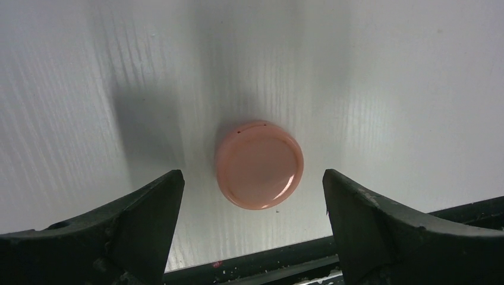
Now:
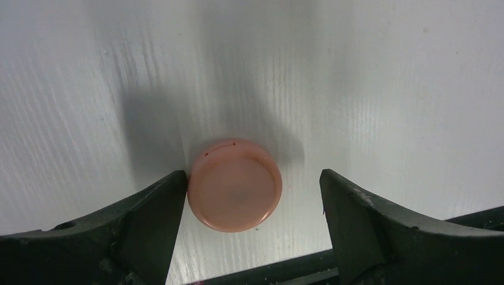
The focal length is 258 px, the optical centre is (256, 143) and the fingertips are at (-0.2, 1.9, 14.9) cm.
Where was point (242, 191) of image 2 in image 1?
[269, 171]
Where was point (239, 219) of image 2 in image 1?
[265, 199]
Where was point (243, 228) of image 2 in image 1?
[268, 207]
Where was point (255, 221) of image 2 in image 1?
[278, 199]
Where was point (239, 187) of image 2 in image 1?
[266, 167]
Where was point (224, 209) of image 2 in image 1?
[251, 188]
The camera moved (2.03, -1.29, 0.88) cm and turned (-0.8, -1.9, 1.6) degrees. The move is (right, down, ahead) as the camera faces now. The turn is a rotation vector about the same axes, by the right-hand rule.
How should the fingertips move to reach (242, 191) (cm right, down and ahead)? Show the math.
Same point in image 1: (269, 171)
Lens distortion: small
Corrected for the turn = (269, 171) rotated by (0.8, 1.9, -1.6) degrees = (278, 167)
Parallax in x = 278 − 242 = 36 px
Pixels from centre = 278 − 256 = 22 px
Depth = (focal length × move right − pixels from centre × move ahead) ÷ parallax = (258 × 2.03 − 22 × 0.88) ÷ 36 = (523.74 − 19.36) ÷ 36 = 504.38 ÷ 36 = 14.0 cm
Right of the camera = (x − centre x) × depth ÷ focal length = (242 − 256) × 14.0 ÷ 258 = -0.8 cm
Down from the camera = (y − centre y) × depth ÷ focal length = (191 − 143) × 14.0 ÷ 258 = 2.6 cm
Offset = (right, down, depth) − fingertips = (-0.8, 2.6, 14.0) − (-0.2, 1.9, 14.9) = (-0.6, 0.7, -0.9) cm
Between the fingers? yes
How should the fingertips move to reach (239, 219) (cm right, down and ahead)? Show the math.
Same point in image 1: (265, 199)
Lens distortion: small
Corrected for the turn = (265, 199) rotated by (0.8, 1.9, -1.6) degrees = (275, 195)
Parallax in x = 275 − 239 = 36 px
Pixels from centre = 275 − 256 = 19 px
Depth = (focal length × move right − pixels from centre × move ahead) ÷ parallax = (258 × 2.03 − 19 × 0.88) ÷ 36 = (523.74 − 16.72) ÷ 36 = 507.02 ÷ 36 = 14.1 cm
Right of the camera = (x − centre x) × depth ÷ focal length = (239 − 256) × 14.1 ÷ 258 = -0.9 cm
Down from the camera = (y − centre y) × depth ÷ focal length = (219 − 143) × 14.1 ÷ 258 = 4.2 cm
Offset = (right, down, depth) − fingertips = (-0.9, 4.2, 14.1) − (-0.2, 1.9, 14.9) = (-0.7, 2.3, -0.8) cm
Between the fingers? yes
